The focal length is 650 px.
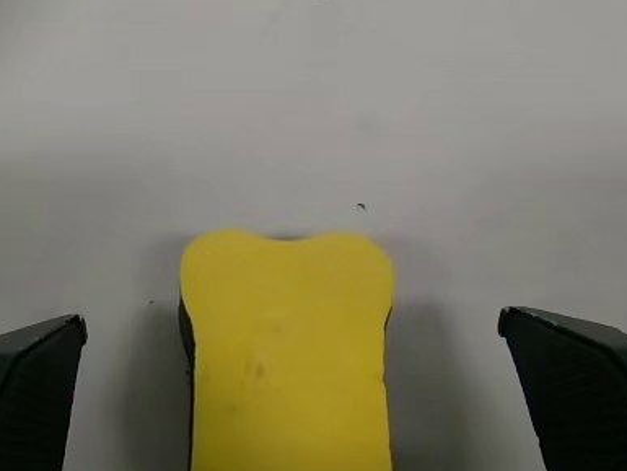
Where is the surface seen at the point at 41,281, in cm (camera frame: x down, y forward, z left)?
(0.8, 10.9, 4.9)

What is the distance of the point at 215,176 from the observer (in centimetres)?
12.3

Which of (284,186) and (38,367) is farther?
(284,186)

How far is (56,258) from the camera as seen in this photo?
112 millimetres

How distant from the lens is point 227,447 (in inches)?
3.52

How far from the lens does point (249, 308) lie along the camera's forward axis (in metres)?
0.10

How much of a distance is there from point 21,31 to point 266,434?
9.4cm

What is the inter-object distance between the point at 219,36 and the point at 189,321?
6.6 cm

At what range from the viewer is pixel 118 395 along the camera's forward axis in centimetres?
10.5

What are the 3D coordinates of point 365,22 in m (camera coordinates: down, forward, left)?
(-0.045, 0.141, -0.010)

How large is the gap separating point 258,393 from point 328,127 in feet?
0.20

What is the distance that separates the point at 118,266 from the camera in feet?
0.37

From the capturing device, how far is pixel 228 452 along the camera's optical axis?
8.9 cm

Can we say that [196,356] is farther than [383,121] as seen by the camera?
No

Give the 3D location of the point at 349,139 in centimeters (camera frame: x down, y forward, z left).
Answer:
(-1.9, 13.1, -0.7)

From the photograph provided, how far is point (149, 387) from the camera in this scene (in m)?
0.11

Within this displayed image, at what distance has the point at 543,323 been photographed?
0.10m

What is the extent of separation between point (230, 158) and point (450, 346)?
5.4 centimetres

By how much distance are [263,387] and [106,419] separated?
0.03 m

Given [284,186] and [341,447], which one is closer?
[341,447]

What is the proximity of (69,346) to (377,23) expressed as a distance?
0.310 feet
